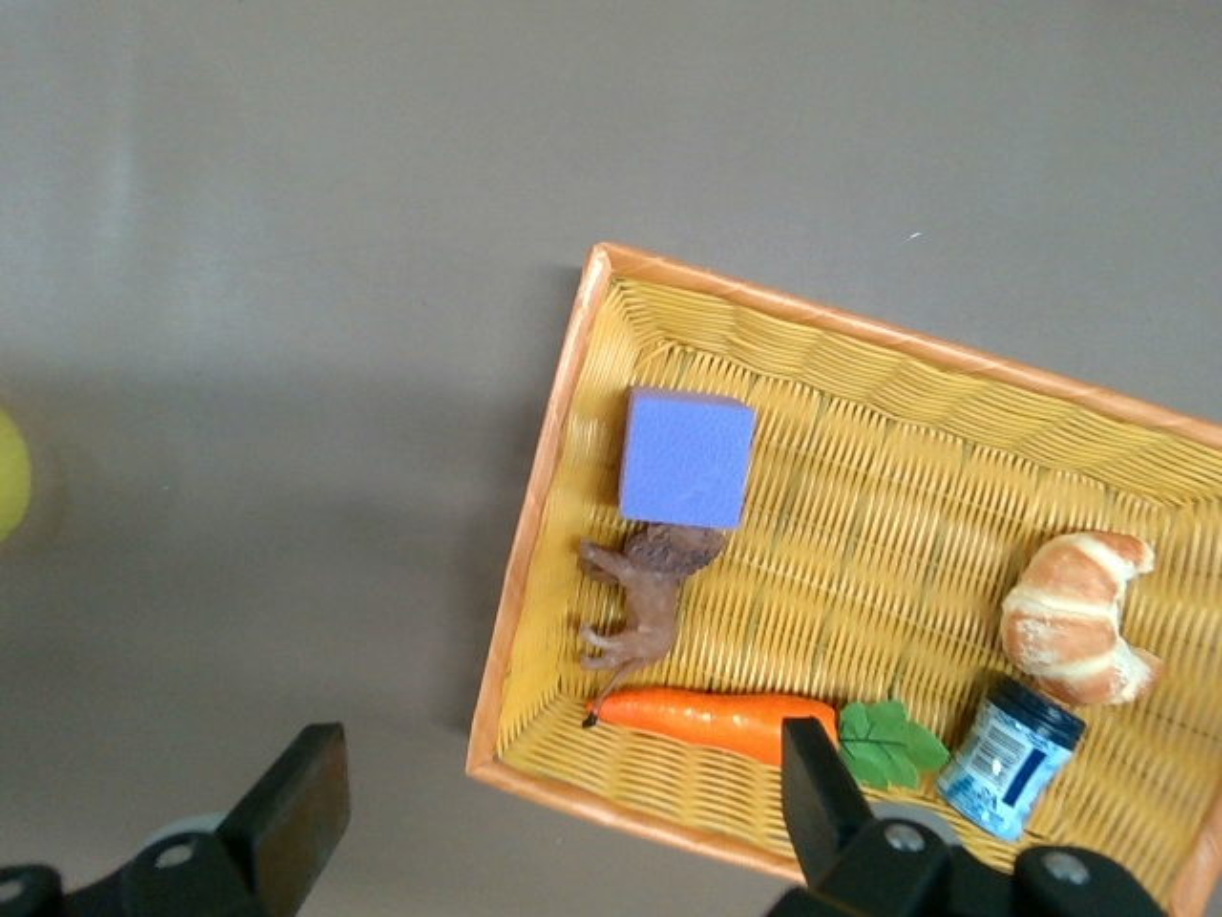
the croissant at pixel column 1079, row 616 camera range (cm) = 38.3
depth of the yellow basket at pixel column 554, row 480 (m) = 0.366
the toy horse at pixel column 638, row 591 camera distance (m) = 0.402
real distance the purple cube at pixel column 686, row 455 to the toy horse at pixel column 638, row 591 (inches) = 3.5
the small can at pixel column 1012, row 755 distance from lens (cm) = 39.5
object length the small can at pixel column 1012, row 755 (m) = 0.078
